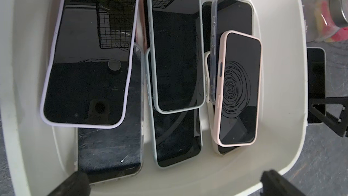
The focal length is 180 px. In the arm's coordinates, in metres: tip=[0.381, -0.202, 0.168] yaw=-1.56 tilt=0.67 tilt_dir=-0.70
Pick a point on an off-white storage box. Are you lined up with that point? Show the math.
Off-white storage box: pixel (8, 49)
Spot straight below the gripper: (120, 123)
Gap right in the image ≈ -0.087 m
Gap up in the image ≈ 0.067 m
Image right, in the arm's axes = (cos(yaw), sin(yaw)) = (cos(-1.56), sin(-1.56)) = (0.011, -1.000)
Image up, in the arm's axes = (-sin(yaw), cos(yaw)) = (1.000, 0.011)
Move = gap right × image right + gap up × image up = -0.087 × (0.011, -1.000) + 0.067 × (1.000, 0.011) = (0.066, 0.088) m
Target = tip + move = (0.381, -0.202) + (0.066, 0.088) = (0.447, -0.114) m
Distance to move = √(0.066² + 0.088²) = 0.110 m
Lined up (within 0.02 m)? 0.110 ≥ 0.02, so no
